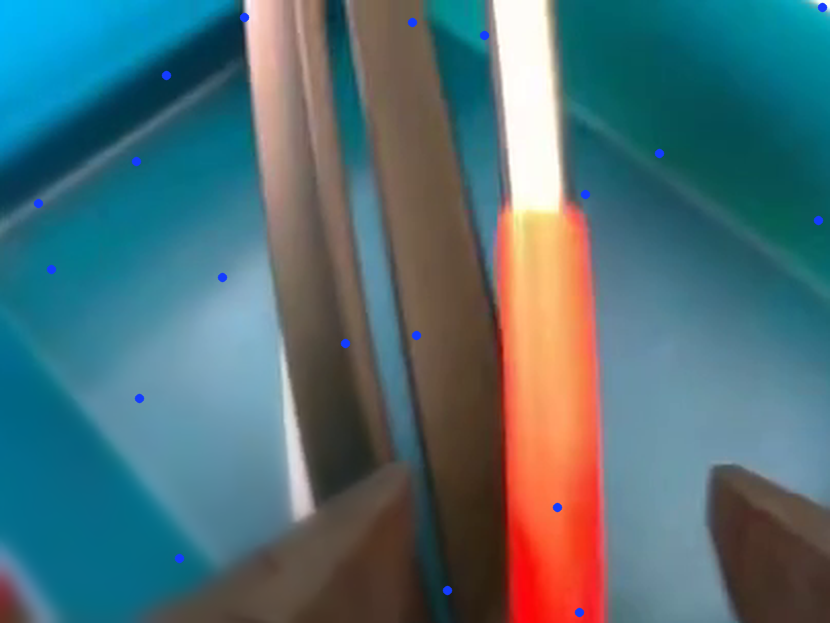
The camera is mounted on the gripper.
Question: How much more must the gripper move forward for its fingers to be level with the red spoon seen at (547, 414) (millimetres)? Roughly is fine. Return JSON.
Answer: {"estimate_mm": 10}

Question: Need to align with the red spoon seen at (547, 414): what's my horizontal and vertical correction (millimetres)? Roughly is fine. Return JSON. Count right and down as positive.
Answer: {"right_mm": -2, "down_mm": -10}

